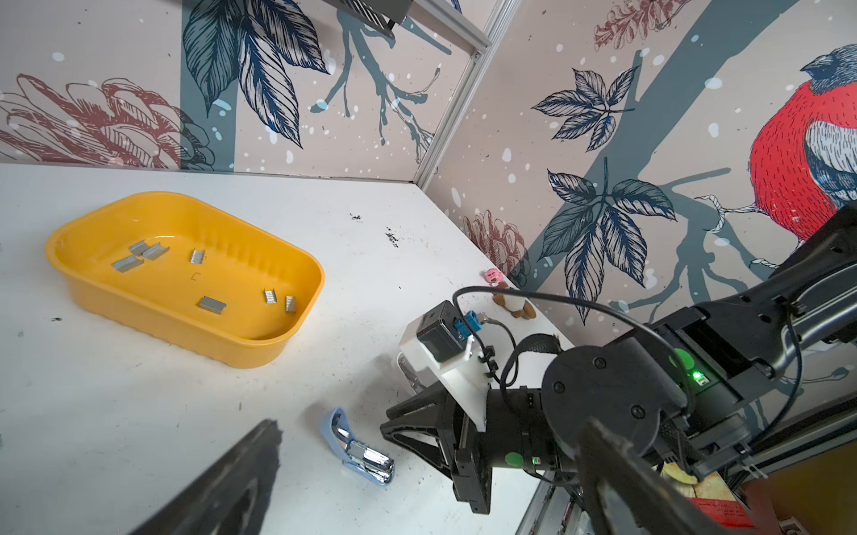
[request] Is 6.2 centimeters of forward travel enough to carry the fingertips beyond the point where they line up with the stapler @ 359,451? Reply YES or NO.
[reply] NO.
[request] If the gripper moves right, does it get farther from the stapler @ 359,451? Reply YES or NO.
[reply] YES.
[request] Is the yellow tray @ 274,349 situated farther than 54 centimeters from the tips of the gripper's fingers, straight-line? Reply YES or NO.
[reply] NO.
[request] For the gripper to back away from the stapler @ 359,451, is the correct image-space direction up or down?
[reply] Up.
